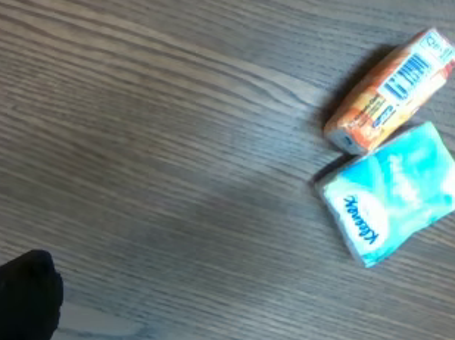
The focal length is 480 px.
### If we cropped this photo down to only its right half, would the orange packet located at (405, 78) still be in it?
Yes.

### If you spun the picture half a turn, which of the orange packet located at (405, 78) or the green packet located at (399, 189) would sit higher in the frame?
The green packet.

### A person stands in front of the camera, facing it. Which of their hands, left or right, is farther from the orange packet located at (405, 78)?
Right.

